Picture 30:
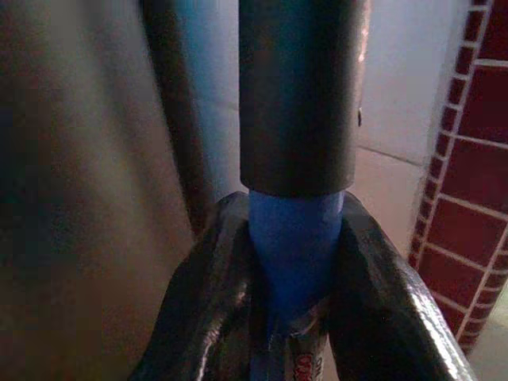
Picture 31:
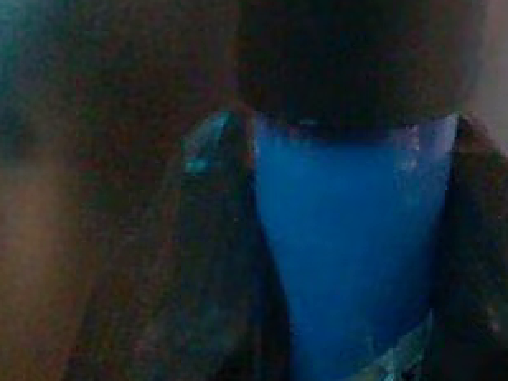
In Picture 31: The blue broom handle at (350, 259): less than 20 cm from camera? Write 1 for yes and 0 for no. 1
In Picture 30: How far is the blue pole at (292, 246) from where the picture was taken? 6.5 cm
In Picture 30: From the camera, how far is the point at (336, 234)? 6.8 cm
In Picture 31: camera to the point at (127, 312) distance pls 6.3 cm
